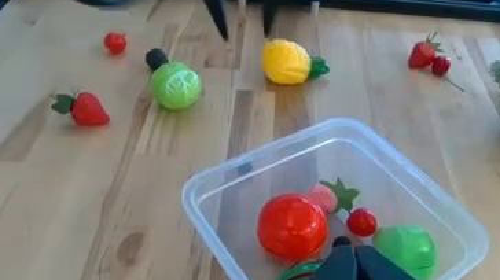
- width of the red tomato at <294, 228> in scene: 5 cm
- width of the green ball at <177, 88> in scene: 5 cm
